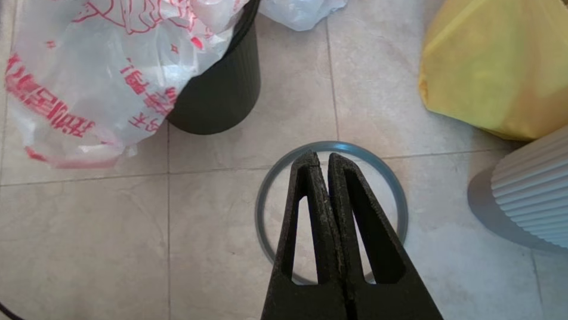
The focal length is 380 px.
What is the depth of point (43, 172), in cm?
68.5
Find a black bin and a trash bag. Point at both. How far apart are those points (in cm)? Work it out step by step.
Black bin: pixel (216, 100), depth ≈ 54.8 cm
Trash bag: pixel (110, 51), depth ≈ 40.3 cm
Difference in the image plane ≈ 8.6 cm
Depth difference = 54.8 - 40.3 = 14.5 cm
Total distance = √(difference in the image plane² + depth difference²) = √(8.6² + 14.5²) = 16.9 cm
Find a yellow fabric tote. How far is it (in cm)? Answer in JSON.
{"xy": [521, 72], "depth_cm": 50.3}
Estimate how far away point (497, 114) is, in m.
0.565
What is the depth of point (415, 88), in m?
0.695
